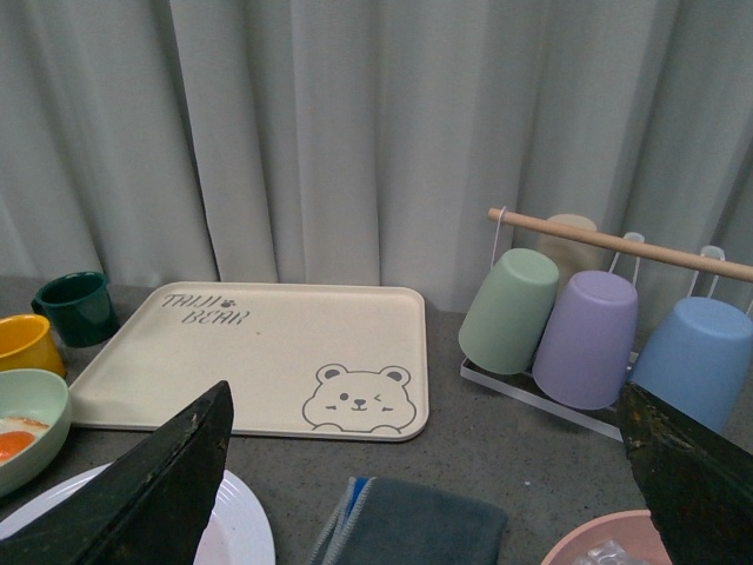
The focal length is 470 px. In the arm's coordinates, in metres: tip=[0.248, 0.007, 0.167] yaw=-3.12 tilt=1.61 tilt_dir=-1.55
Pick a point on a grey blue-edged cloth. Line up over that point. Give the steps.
Grey blue-edged cloth: at (412, 523)
Spot straight below the gripper: below the image
Offset right in the image: about 0.010 m
Offset up in the image: about 0.154 m
Image right, in the arm's axes = (cos(yaw), sin(yaw)) = (cos(-3.12), sin(-3.12)) = (-1.000, -0.022)
Image up, in the arm's axes = (-sin(yaw), cos(yaw)) = (0.022, -1.000)
Move = offset right * image right + offset up * image up = 0.010 * (-1.000, -0.022) + 0.154 * (0.022, -1.000) = (-0.007, -0.154) m
New position = tip + move = (0.248, 0.007) + (-0.007, -0.154) = (0.241, -0.147) m
Length of the move = sqrt((-0.007)^2 + (-0.154)^2) = 0.154 m
Lined up already (within 0.02 m)? 0.154 >= 0.02, so no
